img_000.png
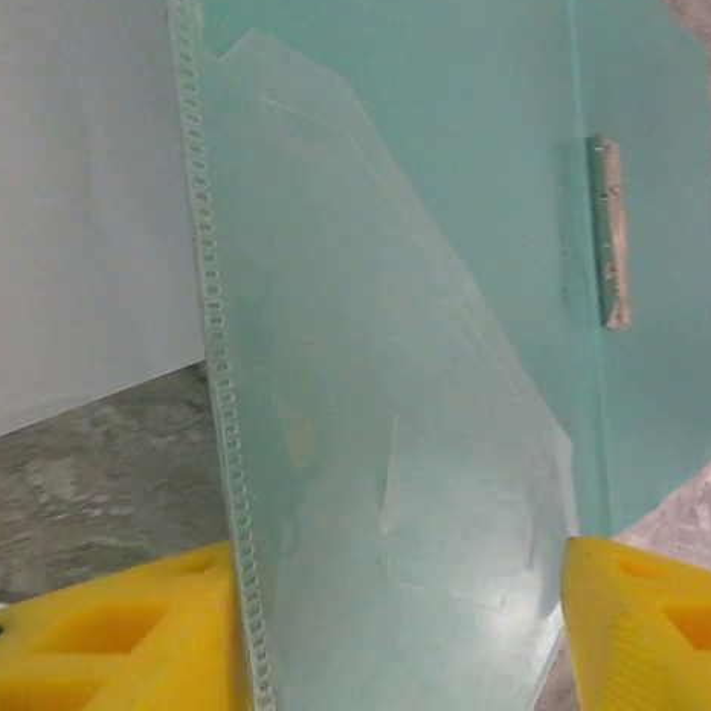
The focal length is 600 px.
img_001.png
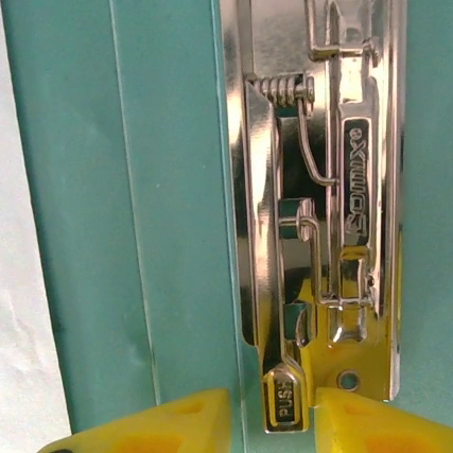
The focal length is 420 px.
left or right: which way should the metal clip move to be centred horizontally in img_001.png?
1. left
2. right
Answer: 1
